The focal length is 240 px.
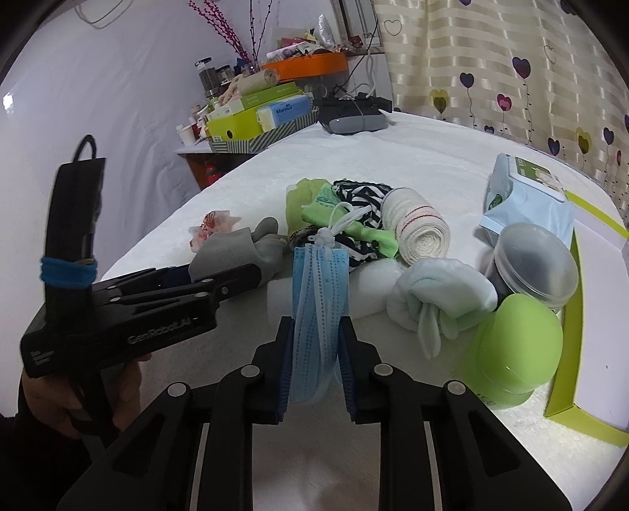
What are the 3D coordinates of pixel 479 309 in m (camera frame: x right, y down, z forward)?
(0.100, 0.027, 0.118)

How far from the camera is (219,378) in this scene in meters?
0.159

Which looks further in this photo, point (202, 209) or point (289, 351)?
point (202, 209)

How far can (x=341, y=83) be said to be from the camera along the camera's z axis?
0.703 metres

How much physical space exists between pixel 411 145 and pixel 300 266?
14.17 inches

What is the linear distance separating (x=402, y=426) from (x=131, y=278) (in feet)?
0.656

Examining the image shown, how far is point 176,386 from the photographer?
0.065 m

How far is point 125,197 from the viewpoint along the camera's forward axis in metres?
0.821

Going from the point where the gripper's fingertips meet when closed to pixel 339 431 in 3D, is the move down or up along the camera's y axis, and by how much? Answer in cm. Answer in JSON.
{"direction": "down", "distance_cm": 6.5}

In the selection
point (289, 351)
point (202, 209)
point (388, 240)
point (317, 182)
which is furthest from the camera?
point (202, 209)

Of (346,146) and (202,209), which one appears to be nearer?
(202,209)

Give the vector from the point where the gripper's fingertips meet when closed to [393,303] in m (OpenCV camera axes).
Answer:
(0.052, -0.010, 0.024)

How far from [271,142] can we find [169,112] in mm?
718

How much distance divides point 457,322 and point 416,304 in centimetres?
2.9

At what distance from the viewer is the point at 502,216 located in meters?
0.155

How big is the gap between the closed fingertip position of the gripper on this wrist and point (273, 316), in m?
0.048

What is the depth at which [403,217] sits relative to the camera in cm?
17.1

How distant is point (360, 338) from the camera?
0.161m

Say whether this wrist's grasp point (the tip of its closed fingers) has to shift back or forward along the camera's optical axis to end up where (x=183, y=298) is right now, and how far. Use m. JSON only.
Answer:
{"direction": "back", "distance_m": 0.020}

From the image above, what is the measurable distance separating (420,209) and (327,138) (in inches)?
13.89

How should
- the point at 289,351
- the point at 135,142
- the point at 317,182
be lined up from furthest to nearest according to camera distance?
the point at 135,142, the point at 317,182, the point at 289,351

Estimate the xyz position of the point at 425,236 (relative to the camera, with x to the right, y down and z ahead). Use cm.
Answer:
(8.2, -2.0, 16.1)

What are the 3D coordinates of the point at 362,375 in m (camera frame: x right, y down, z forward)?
(0.018, 0.039, 0.077)

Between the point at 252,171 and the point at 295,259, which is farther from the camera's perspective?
the point at 252,171

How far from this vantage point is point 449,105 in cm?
48.5

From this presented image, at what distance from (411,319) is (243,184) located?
1.088 ft

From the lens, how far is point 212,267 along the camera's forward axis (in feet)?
0.593
